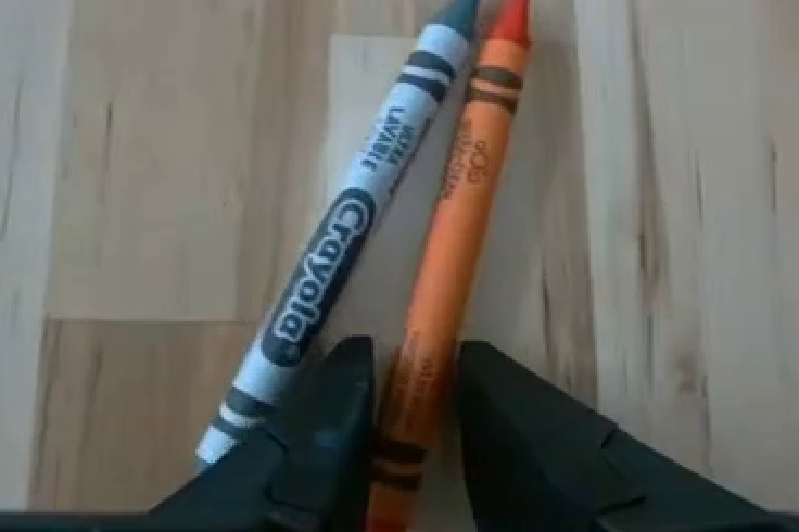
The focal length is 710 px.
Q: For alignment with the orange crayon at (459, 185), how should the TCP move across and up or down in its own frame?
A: Shift 6mm to the right and 28mm up.
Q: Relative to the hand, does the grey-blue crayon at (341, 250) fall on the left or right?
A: Left, judging by the image.
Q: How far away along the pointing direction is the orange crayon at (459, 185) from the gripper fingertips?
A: 10mm ahead.
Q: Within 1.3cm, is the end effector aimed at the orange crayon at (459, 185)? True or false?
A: false
